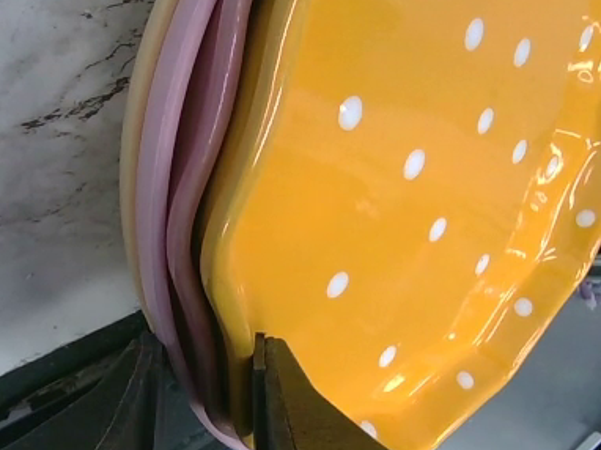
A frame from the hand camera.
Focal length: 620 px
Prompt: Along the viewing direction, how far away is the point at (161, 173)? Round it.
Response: 12 cm

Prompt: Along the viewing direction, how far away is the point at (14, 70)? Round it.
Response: 14 cm

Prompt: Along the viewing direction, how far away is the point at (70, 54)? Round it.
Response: 15 cm

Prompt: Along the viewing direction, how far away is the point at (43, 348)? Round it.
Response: 17 cm

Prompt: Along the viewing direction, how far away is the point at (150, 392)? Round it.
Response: 11 cm

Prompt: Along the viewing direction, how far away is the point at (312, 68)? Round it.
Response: 15 cm

